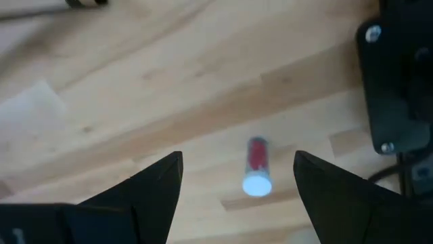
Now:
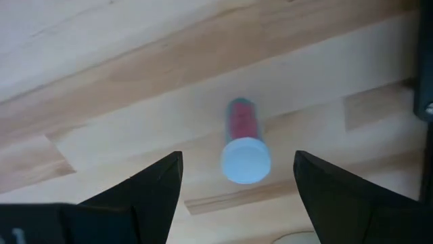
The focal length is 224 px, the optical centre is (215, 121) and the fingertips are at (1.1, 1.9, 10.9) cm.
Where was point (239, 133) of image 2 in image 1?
[254, 162]
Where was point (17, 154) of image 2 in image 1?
[114, 170]
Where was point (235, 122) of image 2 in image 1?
[252, 154]
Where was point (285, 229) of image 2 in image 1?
[294, 225]
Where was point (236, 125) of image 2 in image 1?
[252, 156]
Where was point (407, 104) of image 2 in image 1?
[371, 141]
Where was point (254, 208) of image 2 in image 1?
[269, 208]
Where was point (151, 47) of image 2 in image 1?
[197, 109]
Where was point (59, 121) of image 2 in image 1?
[141, 151]
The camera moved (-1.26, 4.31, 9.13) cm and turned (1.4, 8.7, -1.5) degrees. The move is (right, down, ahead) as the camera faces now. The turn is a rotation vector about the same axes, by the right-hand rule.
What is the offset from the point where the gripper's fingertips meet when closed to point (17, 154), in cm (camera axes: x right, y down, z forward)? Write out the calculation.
Same point in image 1: (114, 170)
Lens distortion: small
With the camera's turn undone = (114, 170) rotated by (-1.4, -8.7, 1.5) degrees = (67, 177)
Disparity in x = 67 - 17 = 50 px
Pixels from centre = 67 - 215 = -148 px
Depth = (focal length * move right - pixels from centre * move ahead) / disparity = (224 * (-1.26) - (-148) * 9.13) / 50 = (-282.24 - (-1351.24)) / 50 = 1069 / 50 = 21.4 cm
Right of the camera ~ -19.2 cm
Down from the camera ~ 3.1 cm
From the fingertips = (right, down, depth) - fingertips = (-19.2, 3.1, 21.4) - (1.1, 1.9, 10.9) = (-20.3, 1.2, 10.5) cm
Between the fingers? no
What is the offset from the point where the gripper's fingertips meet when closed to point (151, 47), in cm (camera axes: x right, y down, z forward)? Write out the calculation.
Same point in image 1: (197, 109)
Lens distortion: small
With the camera's turn undone = (197, 109) rotated by (-1.4, -8.7, 1.5) degrees = (162, 113)
Disparity in y = 113 - 47 = 66 px
Pixels from centre = 113 - 121 = -8 px
Depth = (focal length * move down - pixels from centre * move ahead) / disparity = (224 * 4.31 - (-8) * 9.13) / 66 = (965.44 - (-73.04)) / 66 = 1038.48 / 66 = 15.7 cm
Right of the camera = (x - centre x) * depth / focal length = (151 - 215) * 15.7 / 224 = -4.5 cm
Down from the camera = (y - centre y) * depth / focal length = (47 - 121) * 15.7 / 224 = -5.2 cm
From the fingertips = (right, down, depth) - fingertips = (-4.5, -5.2, 15.7) - (1.1, 1.9, 10.9) = (-5.6, -7.1, 4.8) cm
Between the fingers? no
